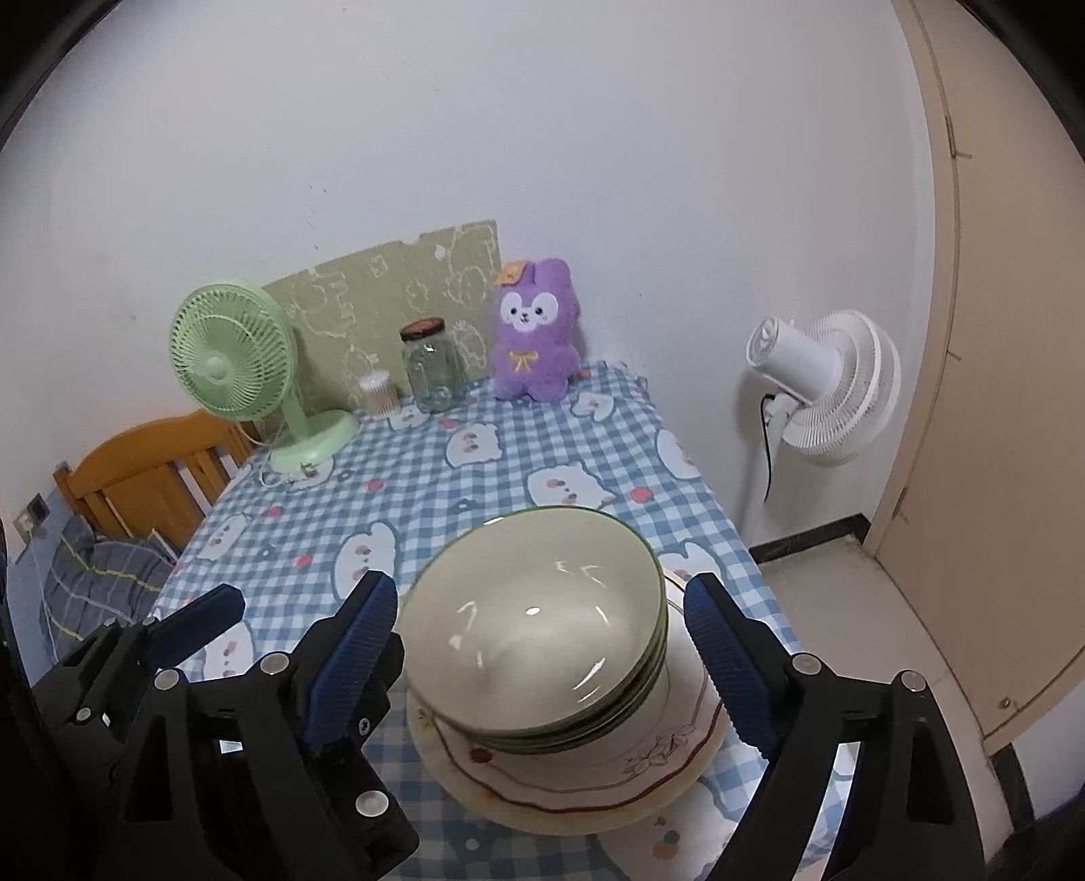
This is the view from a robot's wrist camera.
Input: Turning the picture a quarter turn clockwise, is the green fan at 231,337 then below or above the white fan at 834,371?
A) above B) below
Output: A)
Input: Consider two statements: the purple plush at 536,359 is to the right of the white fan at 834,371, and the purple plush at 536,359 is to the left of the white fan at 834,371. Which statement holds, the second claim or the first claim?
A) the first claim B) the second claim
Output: B)
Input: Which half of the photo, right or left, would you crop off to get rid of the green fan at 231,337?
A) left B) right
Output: A)
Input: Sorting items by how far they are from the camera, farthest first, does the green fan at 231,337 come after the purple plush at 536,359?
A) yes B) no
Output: A)
